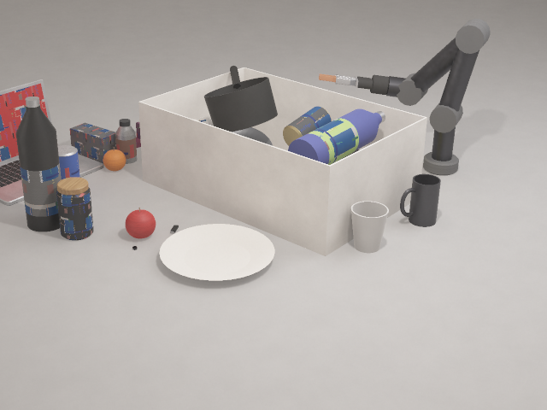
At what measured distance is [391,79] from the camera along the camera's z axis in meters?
2.347

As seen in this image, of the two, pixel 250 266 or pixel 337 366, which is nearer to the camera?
pixel 337 366

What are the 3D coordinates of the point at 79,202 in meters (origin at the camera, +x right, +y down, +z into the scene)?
(-0.434, -0.005, 1.887)

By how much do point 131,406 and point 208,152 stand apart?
30.14 inches

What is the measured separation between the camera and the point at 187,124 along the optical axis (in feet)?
6.683

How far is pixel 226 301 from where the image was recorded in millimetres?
1715

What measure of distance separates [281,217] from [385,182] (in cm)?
26.6

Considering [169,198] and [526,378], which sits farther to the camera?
[169,198]

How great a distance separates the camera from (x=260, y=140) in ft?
7.324

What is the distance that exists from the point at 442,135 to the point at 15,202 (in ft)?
3.666

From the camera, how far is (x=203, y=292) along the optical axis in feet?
5.716

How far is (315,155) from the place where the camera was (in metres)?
1.870

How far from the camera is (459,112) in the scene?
2.245m

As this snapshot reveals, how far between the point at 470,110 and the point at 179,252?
4.261ft

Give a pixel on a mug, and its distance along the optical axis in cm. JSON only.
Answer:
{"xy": [422, 200], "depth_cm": 199.1}

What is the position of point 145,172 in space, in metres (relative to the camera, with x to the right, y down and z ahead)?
(-0.334, -0.084, 2.207)

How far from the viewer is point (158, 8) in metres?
3.952
